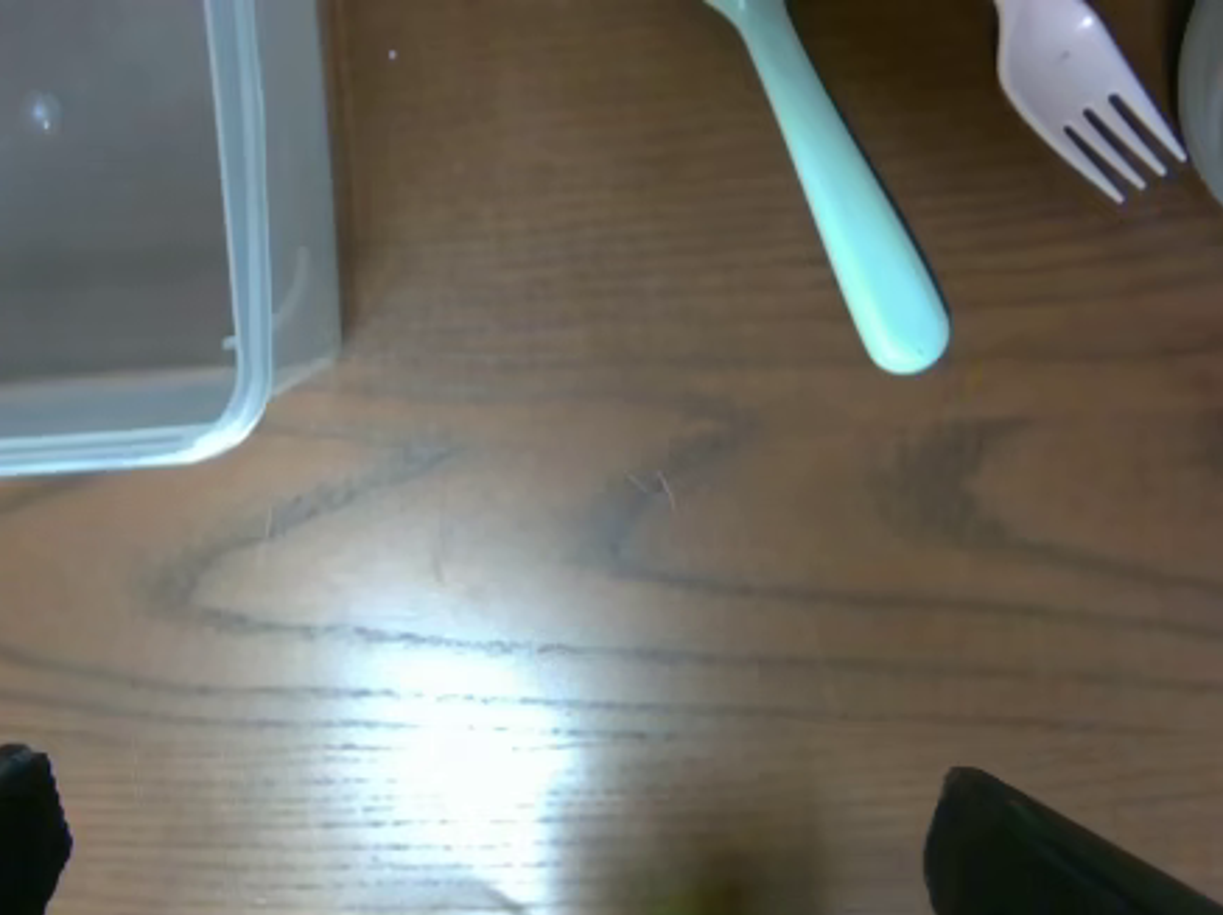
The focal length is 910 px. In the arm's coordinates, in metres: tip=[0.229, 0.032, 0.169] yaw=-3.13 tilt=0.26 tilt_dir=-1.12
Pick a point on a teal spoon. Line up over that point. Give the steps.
Teal spoon: pixel (896, 311)
Going straight down, the gripper lands at: (552, 499)
Offset right in the picture ~ 0.091 m
Offset up in the picture ~ 0.056 m
Picture right, in the arm's axes = (cos(yaw), sin(yaw)) = (cos(-3.13), sin(-3.13)) = (-1.000, -0.012)
Picture up, in the arm's axes = (-sin(yaw), cos(yaw)) = (0.012, -1.000)
Move = offset right * picture right + offset up * picture up = 0.091 * (-1.000, -0.012) + 0.056 * (0.012, -1.000) = (-0.090, -0.057) m
New position = tip + move = (0.229, 0.032) + (-0.090, -0.057) = (0.139, -0.025) m
Length of the move = sqrt((-0.090)**2 + (-0.057)**2) = 0.107 m
Lined up before the move (within 0.02 m)? 0.107 >= 0.02, so no
